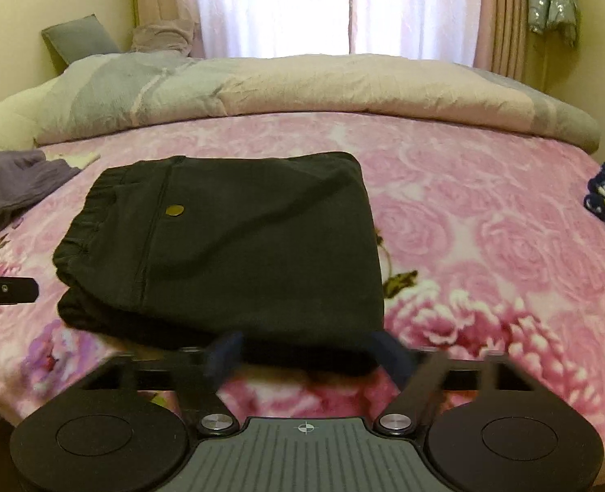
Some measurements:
Estimate how far the rolled grey-and-cream duvet at 306,89 lies from the small brass button at 174,210 in the physical scene. [centimeters] Answer: 58.3 centimeters
Which is nearest the camera out of the small brass button at 174,210 and the spot at pixel 507,127? Answer: The small brass button at 174,210
how much deeper in the frame is the spot at pixel 173,135 than the spot at pixel 236,252
[centimeters] Answer: 43.7 centimeters
Would you say the rolled grey-and-cream duvet at 306,89 lies more than 30 centimeters from where the camera is? Answer: Yes
How far is the spot at pixel 421,79 from where the picture was taken? [centimeters] Answer: 67.8 centimeters
So how far away from us is the spot at pixel 351,272 in this picture? [centimeters] Answer: 21.3 centimeters
